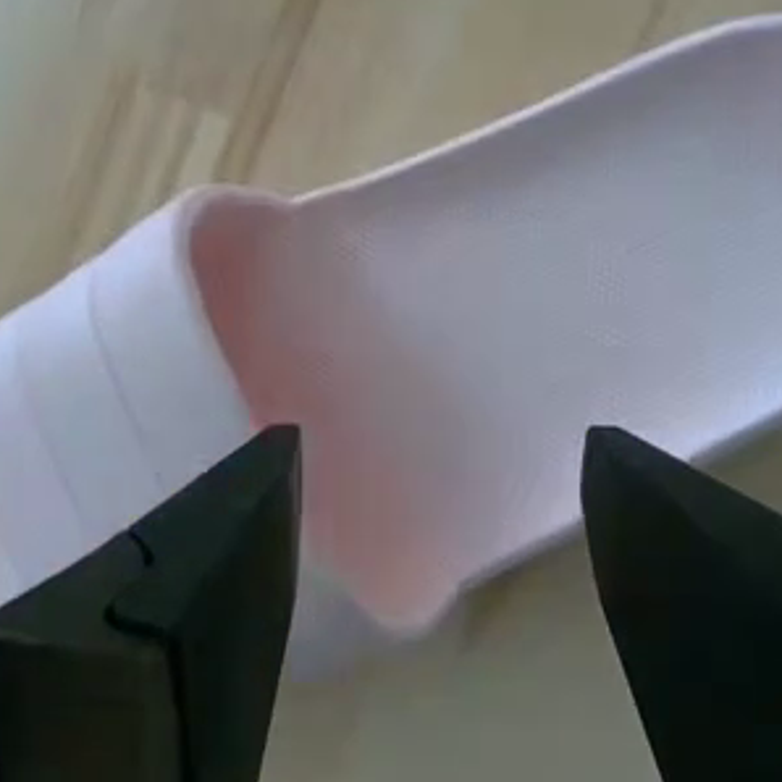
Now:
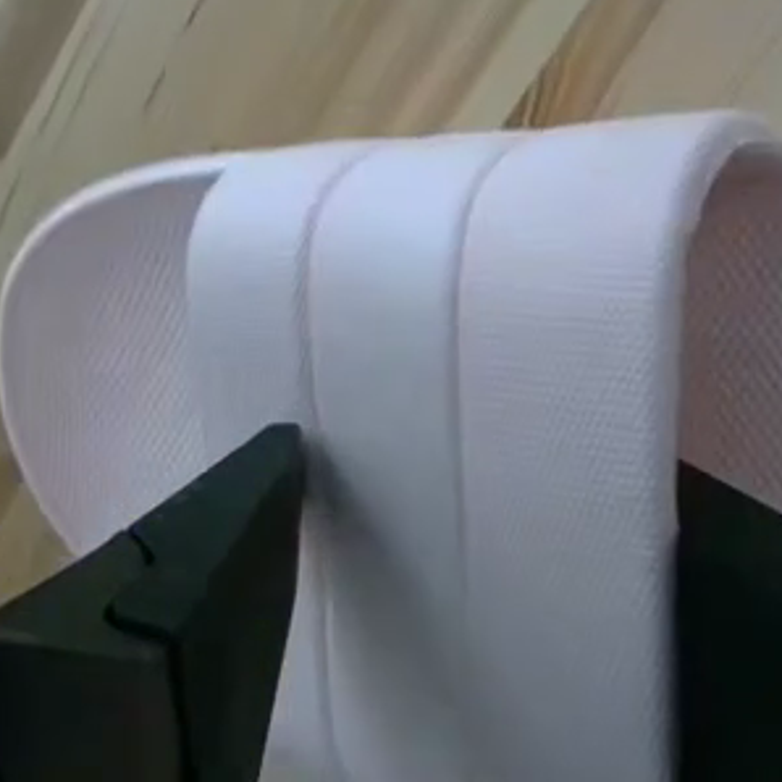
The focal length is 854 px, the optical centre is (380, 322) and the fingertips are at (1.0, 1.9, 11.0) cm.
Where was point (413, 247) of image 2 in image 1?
[81, 351]
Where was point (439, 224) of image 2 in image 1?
[85, 331]
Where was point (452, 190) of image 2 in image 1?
[82, 308]
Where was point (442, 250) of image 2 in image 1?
[94, 346]
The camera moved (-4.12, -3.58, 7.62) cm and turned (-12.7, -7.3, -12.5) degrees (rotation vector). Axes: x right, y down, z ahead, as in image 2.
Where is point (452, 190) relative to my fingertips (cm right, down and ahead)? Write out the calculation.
In image 1: (82, 308)
Lens distortion: small
With the camera's turn undone = (82, 308) rotated by (12.7, 7.3, 12.5) degrees = (221, 66)
Shift in x = 221 - 452 = -231 px
Pixels from centre = 221 - 380 = -159 px
Depth = (focal length * move right - pixels from centre * move ahead) / shift = (854 * (-4.12) - (-159) * 7.62) / (-231) = (-3518.48 - (-1211.58)) / (-231) = -2306.9 / (-231) = 10.0 cm
Right of the camera = (x - centre x) * depth / focal length = (452 - 380) * 10.0 / 854 = 0.8 cm
Down from the camera = (y - centre y) * depth / focal length = (190 - 322) * 10.0 / 854 = -1.5 cm
From the fingertips = (right, down, depth) - fingertips = (0.8, -1.5, 10.0) - (1.0, 1.9, 11.0) = (-0.2, -3.4, -1.0) cm
Between the fingers? no
